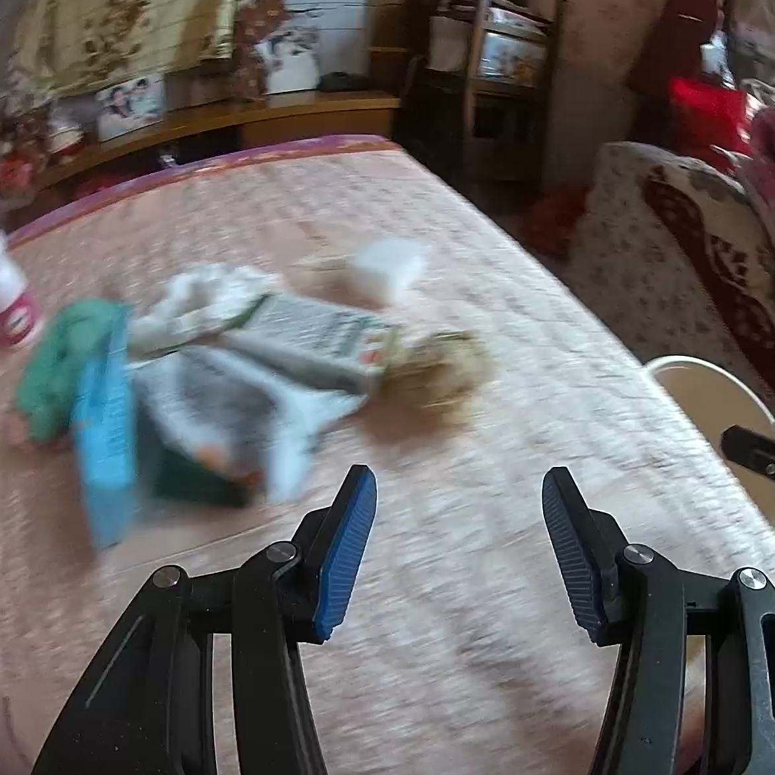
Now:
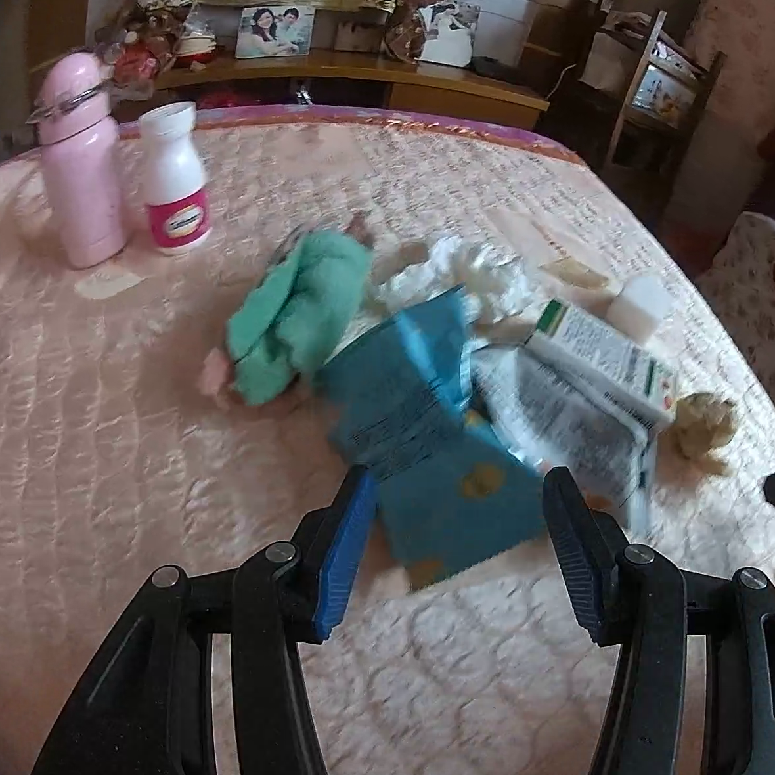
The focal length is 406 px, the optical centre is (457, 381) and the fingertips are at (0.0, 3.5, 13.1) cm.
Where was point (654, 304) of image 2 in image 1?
[388, 260]
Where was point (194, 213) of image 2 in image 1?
[22, 313]
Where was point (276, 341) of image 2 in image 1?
[50, 395]
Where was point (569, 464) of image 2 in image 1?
[232, 440]
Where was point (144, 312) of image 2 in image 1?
out of view
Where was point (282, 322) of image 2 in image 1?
[51, 380]
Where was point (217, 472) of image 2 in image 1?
[34, 499]
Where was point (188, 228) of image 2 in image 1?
[21, 326]
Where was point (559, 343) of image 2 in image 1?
[248, 333]
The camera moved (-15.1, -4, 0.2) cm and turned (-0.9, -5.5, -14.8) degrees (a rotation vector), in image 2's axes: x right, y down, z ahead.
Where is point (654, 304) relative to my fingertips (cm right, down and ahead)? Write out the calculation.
In image 1: (388, 260)
Lens distortion: too large to triangulate
Depth ~ 28.9 cm
Right of the camera ~ 15.5 cm
Down from the camera ~ -6.0 cm
Offset = (right, down, depth) - fingertips = (15.5, -6.0, 28.9) - (0.0, 3.5, 13.1) = (15.5, -9.5, 15.8) cm
If I closed now, would that point be between the fingertips? no
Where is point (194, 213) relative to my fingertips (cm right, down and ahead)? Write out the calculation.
In image 1: (22, 313)
Lens distortion: too large to triangulate
Depth ~ 22.2 cm
Right of the camera ~ -18.5 cm
Down from the camera ~ -11.7 cm
Offset = (right, down, depth) - fingertips = (-18.5, -11.7, 22.2) - (0.0, 3.5, 13.1) = (-18.5, -15.2, 9.1) cm
If I closed now, would that point be between the fingertips? no
